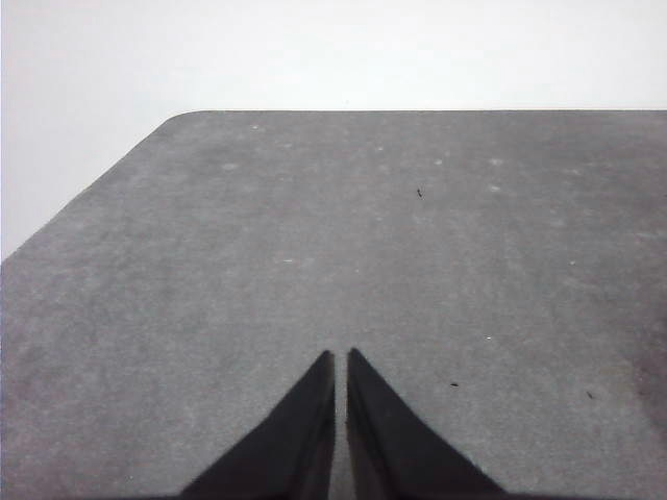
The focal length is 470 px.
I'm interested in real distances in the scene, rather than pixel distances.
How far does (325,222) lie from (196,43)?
15.87 inches

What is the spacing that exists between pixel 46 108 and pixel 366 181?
0.538 metres

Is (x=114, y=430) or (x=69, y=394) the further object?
(x=69, y=394)

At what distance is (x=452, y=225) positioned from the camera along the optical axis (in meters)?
0.418

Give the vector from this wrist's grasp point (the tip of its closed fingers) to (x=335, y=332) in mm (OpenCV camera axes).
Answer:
(-5, 23, 180)

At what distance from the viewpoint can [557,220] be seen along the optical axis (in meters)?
0.422

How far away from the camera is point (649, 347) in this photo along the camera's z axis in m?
0.288

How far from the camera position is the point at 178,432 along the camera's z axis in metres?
0.243

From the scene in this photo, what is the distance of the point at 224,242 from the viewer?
399 millimetres

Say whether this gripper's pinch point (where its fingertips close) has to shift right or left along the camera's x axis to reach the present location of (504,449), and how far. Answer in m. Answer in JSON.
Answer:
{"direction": "right", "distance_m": 0.079}

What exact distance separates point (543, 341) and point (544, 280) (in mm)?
67

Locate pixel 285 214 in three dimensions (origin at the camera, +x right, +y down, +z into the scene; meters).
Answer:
(-0.053, -0.034, 0.441)

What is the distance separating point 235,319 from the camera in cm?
31.6

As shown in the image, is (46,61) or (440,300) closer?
(440,300)

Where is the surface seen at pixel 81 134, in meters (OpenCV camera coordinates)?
(-0.402, -0.179, 0.737)

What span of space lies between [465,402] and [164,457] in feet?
0.511

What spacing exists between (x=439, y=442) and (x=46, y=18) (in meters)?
0.793

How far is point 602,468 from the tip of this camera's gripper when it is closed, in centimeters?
17.3

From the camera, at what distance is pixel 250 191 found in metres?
0.484

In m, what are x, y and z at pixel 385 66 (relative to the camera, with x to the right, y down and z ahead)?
(0.062, -0.263, 0.676)

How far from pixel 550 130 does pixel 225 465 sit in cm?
64.9

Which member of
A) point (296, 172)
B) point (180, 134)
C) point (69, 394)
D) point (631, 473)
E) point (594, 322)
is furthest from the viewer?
point (180, 134)

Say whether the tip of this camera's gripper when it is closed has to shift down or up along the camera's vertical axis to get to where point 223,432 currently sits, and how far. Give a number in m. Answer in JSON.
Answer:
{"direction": "down", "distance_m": 0.063}

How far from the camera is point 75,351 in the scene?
11.51 inches

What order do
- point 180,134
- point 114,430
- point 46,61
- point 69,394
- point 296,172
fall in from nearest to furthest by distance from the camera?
1. point 114,430
2. point 69,394
3. point 296,172
4. point 180,134
5. point 46,61

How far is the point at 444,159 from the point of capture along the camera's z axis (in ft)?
1.787

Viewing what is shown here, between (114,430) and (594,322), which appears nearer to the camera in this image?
(114,430)
